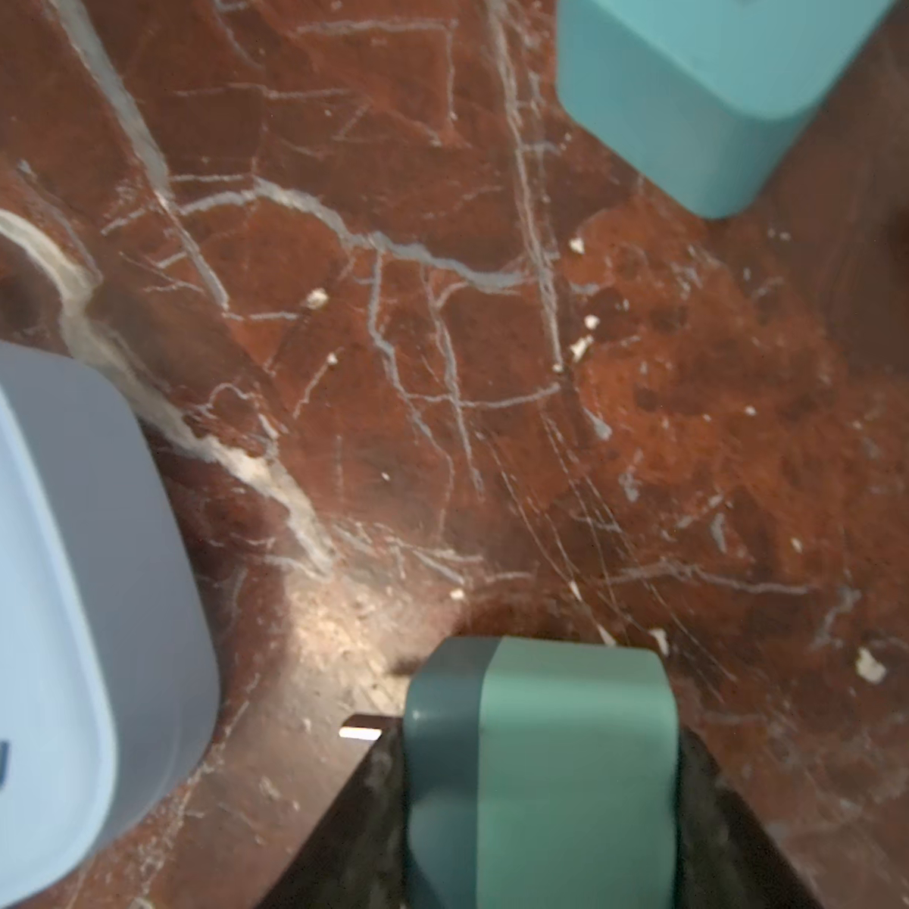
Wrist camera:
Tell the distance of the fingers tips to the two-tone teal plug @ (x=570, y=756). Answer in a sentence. Right now, the two-tone teal plug @ (x=570, y=756) is 1.5 centimeters from the gripper tips.
